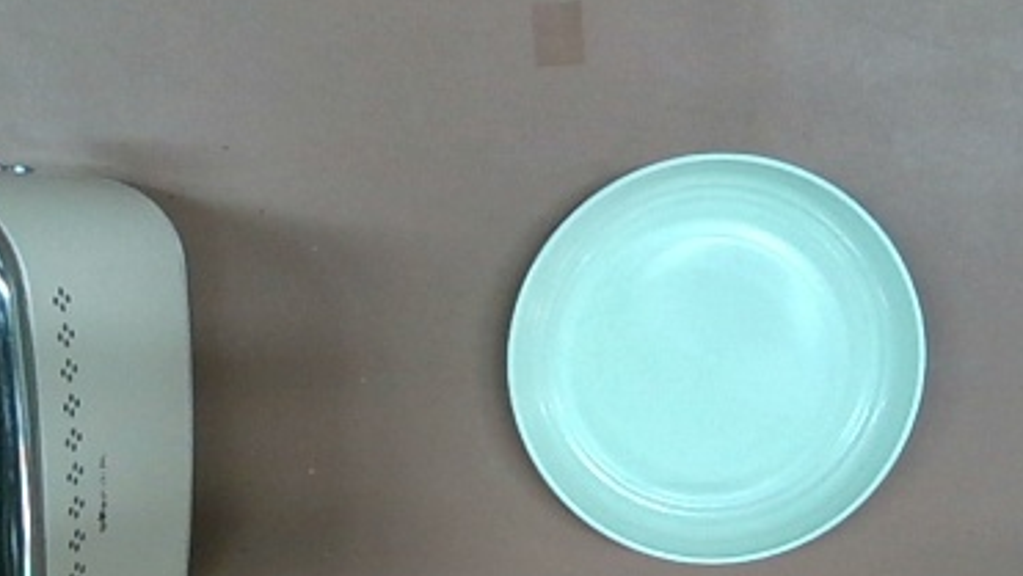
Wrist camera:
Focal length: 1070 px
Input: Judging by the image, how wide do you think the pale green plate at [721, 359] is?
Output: About 20.1 centimetres
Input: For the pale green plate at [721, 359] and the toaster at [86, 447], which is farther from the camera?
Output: The pale green plate
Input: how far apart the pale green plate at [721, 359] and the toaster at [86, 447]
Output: About 29.2 centimetres
